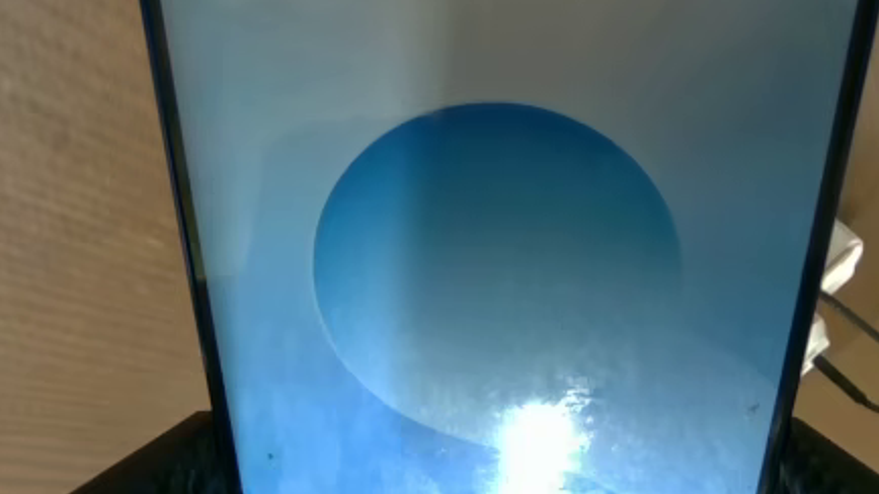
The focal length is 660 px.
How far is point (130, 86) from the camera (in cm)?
14.1
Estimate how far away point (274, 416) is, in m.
0.09
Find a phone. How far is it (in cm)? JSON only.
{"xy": [509, 55], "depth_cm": 7.1}
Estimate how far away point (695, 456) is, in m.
0.09
